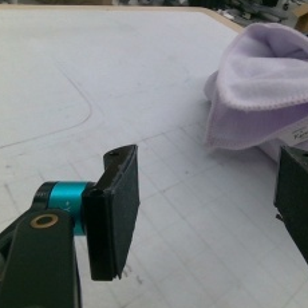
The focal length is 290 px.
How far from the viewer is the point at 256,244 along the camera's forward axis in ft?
0.574

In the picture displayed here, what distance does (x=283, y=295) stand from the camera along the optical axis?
6.03 inches

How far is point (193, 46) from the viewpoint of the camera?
391mm

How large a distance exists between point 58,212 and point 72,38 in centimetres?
30.8

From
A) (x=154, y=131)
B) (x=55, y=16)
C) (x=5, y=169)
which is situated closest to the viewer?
(x=5, y=169)

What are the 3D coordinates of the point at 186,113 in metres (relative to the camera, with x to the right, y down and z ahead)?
(0.031, -0.038, 0.267)

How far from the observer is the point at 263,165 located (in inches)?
9.13

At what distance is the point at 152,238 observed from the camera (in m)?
0.165

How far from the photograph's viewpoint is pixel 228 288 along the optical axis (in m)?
0.151

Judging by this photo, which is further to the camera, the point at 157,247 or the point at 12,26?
the point at 12,26

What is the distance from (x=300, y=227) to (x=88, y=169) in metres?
0.141

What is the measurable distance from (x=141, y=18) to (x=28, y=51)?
0.653 ft

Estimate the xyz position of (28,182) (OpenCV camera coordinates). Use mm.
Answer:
(-74, 17, 179)

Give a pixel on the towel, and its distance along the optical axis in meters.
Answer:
(297, 87), 0.181 meters

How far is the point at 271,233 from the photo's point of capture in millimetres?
182

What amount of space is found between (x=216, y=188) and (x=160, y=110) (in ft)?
0.308

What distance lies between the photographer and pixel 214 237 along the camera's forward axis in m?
0.173
